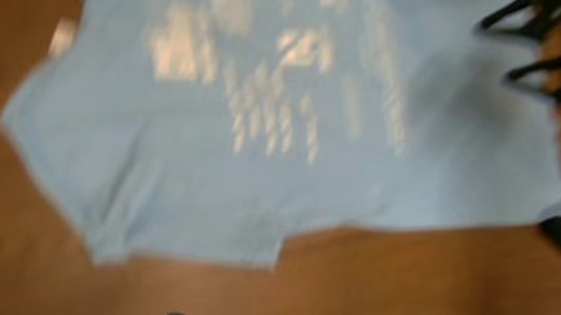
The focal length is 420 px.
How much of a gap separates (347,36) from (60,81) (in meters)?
0.352

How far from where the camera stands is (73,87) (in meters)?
0.441

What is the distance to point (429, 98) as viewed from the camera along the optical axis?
58.5 cm

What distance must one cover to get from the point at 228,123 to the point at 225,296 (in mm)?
197

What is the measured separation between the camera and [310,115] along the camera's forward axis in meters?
0.525

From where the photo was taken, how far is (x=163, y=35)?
0.485 m

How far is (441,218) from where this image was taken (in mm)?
556

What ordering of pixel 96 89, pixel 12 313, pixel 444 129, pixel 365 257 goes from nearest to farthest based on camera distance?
1. pixel 12 313
2. pixel 96 89
3. pixel 365 257
4. pixel 444 129

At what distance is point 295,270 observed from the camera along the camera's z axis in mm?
484

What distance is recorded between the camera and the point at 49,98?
43.1cm

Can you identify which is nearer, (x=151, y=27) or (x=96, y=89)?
(x=96, y=89)

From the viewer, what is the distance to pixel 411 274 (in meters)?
0.530

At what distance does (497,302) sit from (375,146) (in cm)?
26.2

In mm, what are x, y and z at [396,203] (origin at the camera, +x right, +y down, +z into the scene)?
(143, 58, 538)

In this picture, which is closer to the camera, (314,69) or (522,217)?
(314,69)

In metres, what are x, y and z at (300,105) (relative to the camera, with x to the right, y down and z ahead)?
(0.023, -0.063, 0.524)

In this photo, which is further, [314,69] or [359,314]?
[314,69]

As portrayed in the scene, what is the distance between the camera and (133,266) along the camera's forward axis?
42.9 cm

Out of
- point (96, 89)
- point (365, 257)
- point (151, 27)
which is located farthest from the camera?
point (365, 257)

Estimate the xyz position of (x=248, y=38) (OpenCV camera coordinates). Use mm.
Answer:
(-40, -144, 518)

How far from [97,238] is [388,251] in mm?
343

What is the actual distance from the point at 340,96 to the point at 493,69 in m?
0.244

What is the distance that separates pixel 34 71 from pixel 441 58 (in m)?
0.512
